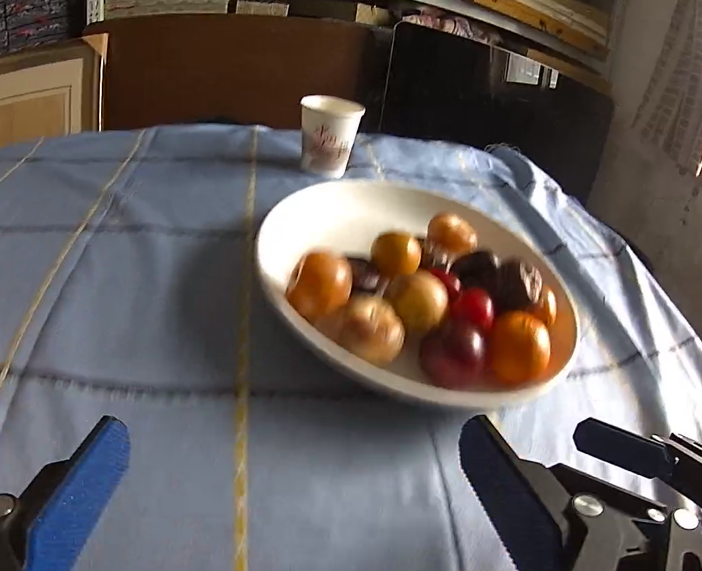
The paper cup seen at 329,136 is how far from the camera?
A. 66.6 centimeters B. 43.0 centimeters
B. 43.0 centimeters
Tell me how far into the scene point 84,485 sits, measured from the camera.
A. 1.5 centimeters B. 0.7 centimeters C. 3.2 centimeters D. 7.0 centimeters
D. 7.0 centimeters
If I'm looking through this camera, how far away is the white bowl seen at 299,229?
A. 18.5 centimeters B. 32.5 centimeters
B. 32.5 centimeters
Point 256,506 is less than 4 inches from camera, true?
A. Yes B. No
B. No
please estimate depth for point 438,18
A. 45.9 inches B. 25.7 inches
A. 45.9 inches
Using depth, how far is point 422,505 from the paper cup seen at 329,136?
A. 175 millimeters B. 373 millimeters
B. 373 millimeters
